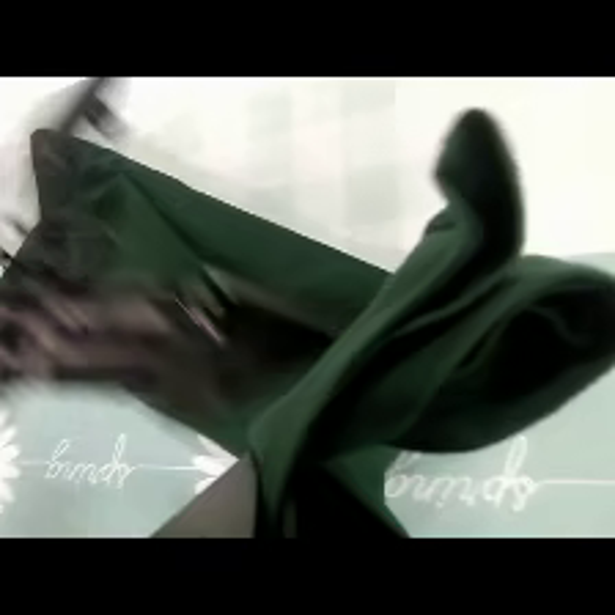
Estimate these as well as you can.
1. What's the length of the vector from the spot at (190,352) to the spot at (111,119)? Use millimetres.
234
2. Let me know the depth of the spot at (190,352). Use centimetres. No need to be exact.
47
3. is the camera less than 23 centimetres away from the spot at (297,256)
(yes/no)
no
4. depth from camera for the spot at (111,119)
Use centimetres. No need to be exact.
55
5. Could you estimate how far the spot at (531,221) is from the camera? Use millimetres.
388
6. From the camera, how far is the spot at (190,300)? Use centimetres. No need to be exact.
47
